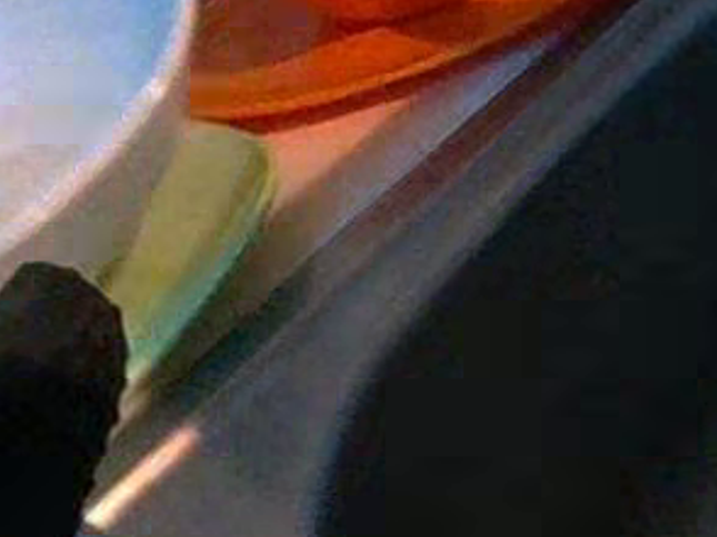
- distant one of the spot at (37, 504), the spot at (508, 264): spot at (508, 264)
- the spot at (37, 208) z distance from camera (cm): 20
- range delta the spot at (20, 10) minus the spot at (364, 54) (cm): -7
